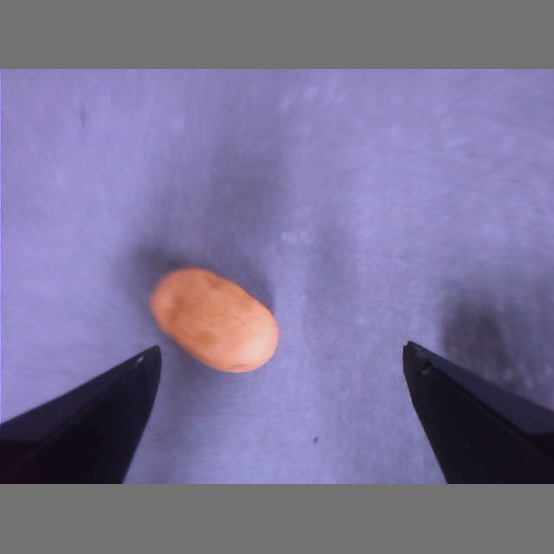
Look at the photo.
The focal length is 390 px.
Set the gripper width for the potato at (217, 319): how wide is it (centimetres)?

5.8 centimetres

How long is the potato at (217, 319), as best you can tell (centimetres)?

9.6 centimetres

